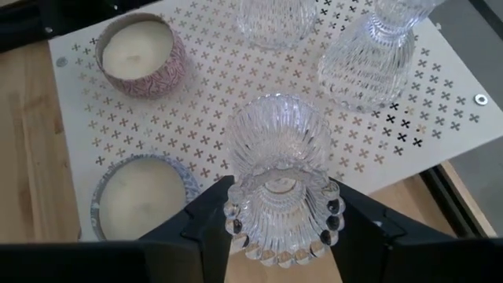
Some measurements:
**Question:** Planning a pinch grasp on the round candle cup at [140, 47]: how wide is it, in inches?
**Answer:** 2.3 inches.

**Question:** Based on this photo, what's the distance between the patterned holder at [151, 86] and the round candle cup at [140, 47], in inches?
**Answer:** 1.3 inches.

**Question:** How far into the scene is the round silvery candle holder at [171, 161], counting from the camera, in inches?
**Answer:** 6.1 inches.

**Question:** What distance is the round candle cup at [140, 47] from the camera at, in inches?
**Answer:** 7.4 inches.

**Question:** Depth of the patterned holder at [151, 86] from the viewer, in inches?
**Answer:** 7.1 inches.

